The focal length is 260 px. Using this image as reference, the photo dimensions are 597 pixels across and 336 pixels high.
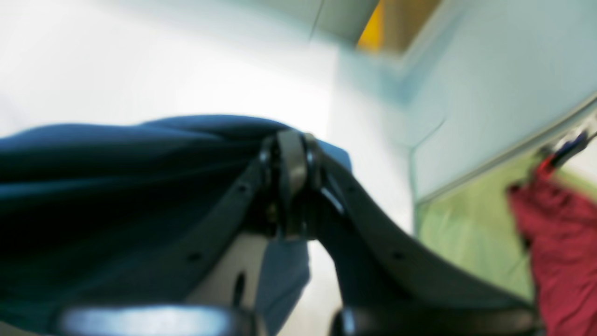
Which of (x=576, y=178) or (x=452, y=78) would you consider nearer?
(x=452, y=78)

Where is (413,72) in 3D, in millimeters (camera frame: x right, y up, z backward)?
(252, 212, -560)

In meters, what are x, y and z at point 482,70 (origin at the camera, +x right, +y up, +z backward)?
(0.274, 0.146, -0.380)

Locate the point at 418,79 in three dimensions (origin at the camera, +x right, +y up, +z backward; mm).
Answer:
(251, 188, -537)

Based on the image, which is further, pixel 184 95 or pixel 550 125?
pixel 184 95

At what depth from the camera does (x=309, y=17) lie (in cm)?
55.5

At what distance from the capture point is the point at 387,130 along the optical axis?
51.2 centimetres

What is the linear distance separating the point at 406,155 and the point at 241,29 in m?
0.409

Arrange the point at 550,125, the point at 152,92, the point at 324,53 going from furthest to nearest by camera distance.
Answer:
the point at 324,53
the point at 152,92
the point at 550,125

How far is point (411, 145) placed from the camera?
1.605 feet

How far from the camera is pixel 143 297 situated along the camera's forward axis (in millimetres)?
47

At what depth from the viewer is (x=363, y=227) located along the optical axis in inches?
2.62

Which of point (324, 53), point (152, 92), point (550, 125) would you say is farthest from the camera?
point (324, 53)

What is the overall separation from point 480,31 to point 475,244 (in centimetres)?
35.4

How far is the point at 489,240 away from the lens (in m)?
0.465

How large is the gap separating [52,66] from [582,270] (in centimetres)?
98.0

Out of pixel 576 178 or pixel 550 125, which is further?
pixel 576 178

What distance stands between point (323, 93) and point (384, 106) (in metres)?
0.141

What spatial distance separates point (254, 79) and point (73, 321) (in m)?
0.462

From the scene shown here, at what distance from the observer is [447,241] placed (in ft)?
1.417

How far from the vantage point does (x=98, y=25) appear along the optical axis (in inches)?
15.69

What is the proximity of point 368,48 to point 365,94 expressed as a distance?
0.555 ft

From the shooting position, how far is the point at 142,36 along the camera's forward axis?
0.420 metres
